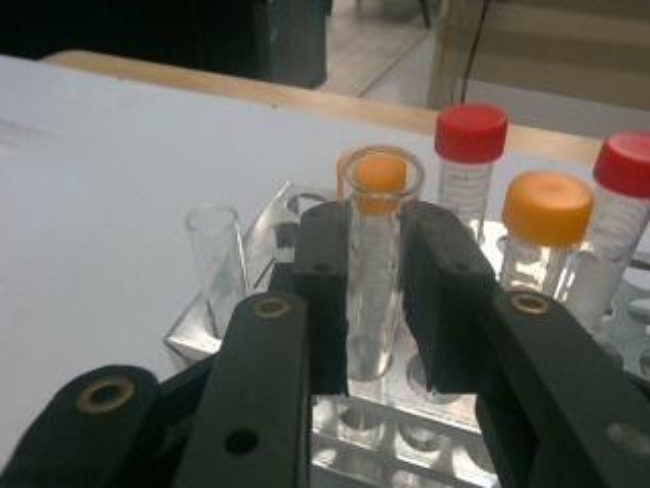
If you push the red cap at 470,123 toward the centre of the photo, on which side of it are you, right or left? Answer: Right
Which side of the image centre has room free of the orange-capped tube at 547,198, right or left? Answer: Left
